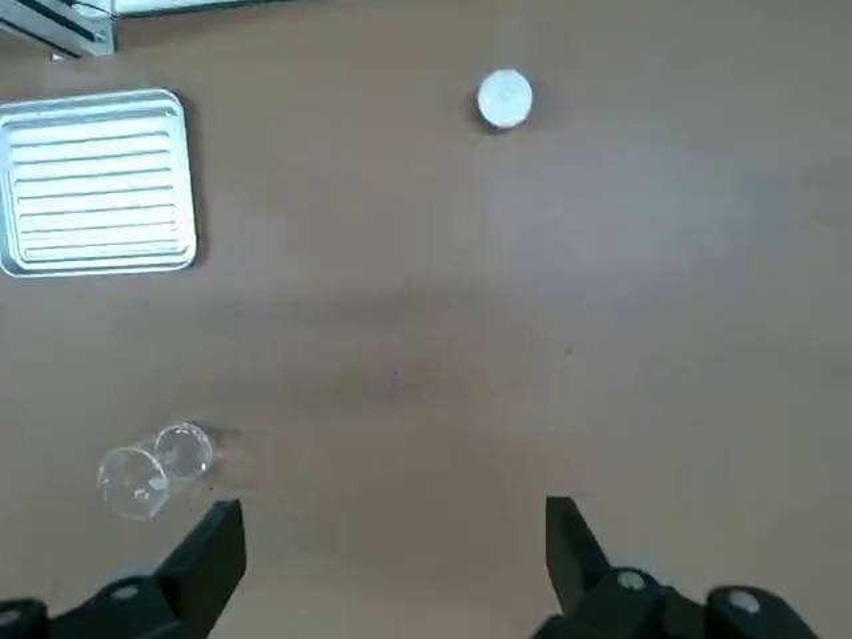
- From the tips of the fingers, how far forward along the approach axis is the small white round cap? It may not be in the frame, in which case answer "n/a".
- roughly 0.365 m
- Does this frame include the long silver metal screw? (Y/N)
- N
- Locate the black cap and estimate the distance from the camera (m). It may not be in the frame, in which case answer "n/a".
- n/a
